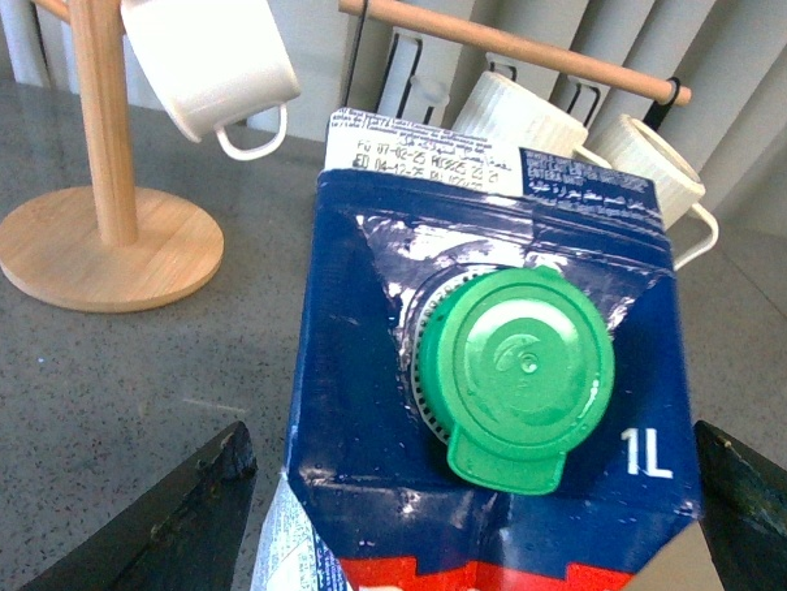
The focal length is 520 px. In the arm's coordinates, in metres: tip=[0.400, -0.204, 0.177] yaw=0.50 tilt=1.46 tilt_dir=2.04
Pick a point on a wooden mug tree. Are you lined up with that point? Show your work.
Wooden mug tree: at (108, 197)
Spot straight below the gripper: (460, 429)
Offset right in the picture: about -0.168 m
Offset up in the picture: about 0.217 m
Picture right, in the arm's axes = (cos(yaw), sin(yaw)) = (cos(0.50), sin(0.50)) = (0.878, 0.479)
Picture up, in the arm's axes = (-sin(yaw), cos(yaw)) = (-0.479, 0.878)
Move = offset right * picture right + offset up * picture up = -0.168 * (0.878, 0.479) + 0.217 * (-0.479, 0.878) = (-0.251, 0.110) m
Goal = tip + move = (0.400, -0.204) + (-0.251, 0.110) = (0.149, -0.094) m
Length of the move = sqrt((-0.251)^2 + 0.110^2) = 0.274 m
Lined up (within 0.02 m)? 0.274 >= 0.02, so no
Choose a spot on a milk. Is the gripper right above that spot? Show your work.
Milk: at (492, 392)
Spot straight below the gripper: (460, 429)
Offset right in the picture: about -0.006 m, ignoring height (the point only appears right of the landing spot because of the viewpoint)
Offset up in the picture: about -0.016 m, ignoring height (the point only appears above the landing spot because of the viewpoint)
Picture right, in the arm's axes = (cos(yaw), sin(yaw)) = (cos(0.50), sin(0.50)) = (0.878, 0.479)
Picture up, in the arm's axes = (-sin(yaw), cos(yaw)) = (-0.479, 0.878)
Move = offset right * picture right + offset up * picture up = -0.006 * (0.878, 0.479) + (-0.016) * (-0.479, 0.878) = (0.002, -0.017) m
Goal = tip + move = (0.400, -0.204) + (0.002, -0.017) = (0.402, -0.221) m
Length of the move = sqrt(0.002^2 + (-0.017)^2) = 0.017 m
Lined up (within 0.02 m)? 0.017 < 0.02, so yes
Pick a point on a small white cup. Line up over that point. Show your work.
Small white cup: at (213, 60)
Spot straight below the gripper: (460, 429)
Offset right in the picture: about -0.112 m
Offset up in the picture: about 0.208 m
Picture right, in the arm's axes = (cos(yaw), sin(yaw)) = (cos(0.50), sin(0.50)) = (0.878, 0.479)
Picture up, in the arm's axes = (-sin(yaw), cos(yaw)) = (-0.479, 0.878)
Move = offset right * picture right + offset up * picture up = -0.112 * (0.878, 0.479) + 0.208 * (-0.479, 0.878) = (-0.198, 0.129) m
Goal = tip + move = (0.400, -0.204) + (-0.198, 0.129) = (0.202, -0.075) m
Length of the move = sqrt((-0.198)^2 + 0.129^2) = 0.236 m
Lined up before the move (within 0.02 m)? 0.236 >= 0.02, so no
